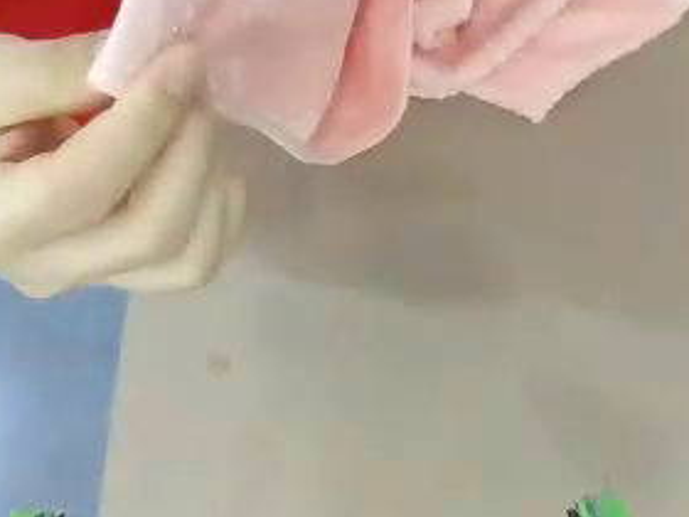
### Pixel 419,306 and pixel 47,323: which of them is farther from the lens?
Comparing pixel 419,306 with pixel 47,323, the object at greater depth is pixel 47,323.

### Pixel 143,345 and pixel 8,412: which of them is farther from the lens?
Comparing pixel 143,345 with pixel 8,412, the object at greater depth is pixel 8,412.

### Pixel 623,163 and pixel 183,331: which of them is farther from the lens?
Comparing pixel 623,163 with pixel 183,331, the object at greater depth is pixel 183,331.

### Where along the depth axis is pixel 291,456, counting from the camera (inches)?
In camera coordinates, pixel 291,456 has a depth of 25.9 inches.

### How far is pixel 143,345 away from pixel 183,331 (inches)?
Measured in 3D, the distance from pixel 143,345 to pixel 183,331 is 1.7 inches.

